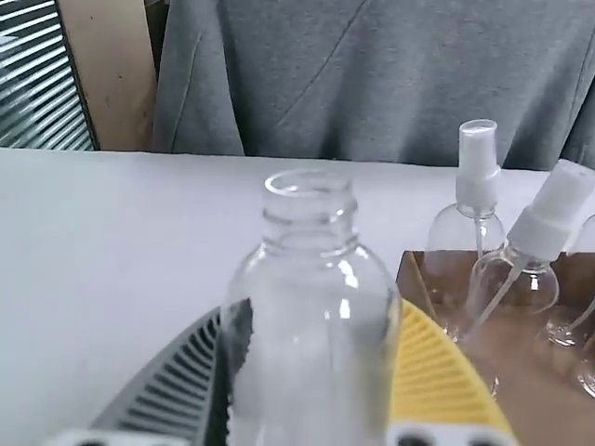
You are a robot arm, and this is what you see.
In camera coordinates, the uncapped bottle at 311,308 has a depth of 11.7 centimetres.
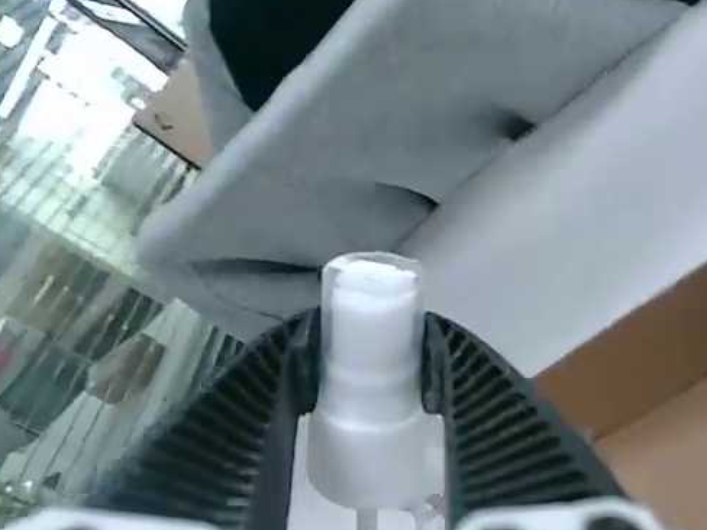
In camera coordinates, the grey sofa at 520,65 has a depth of 46.5 centimetres.
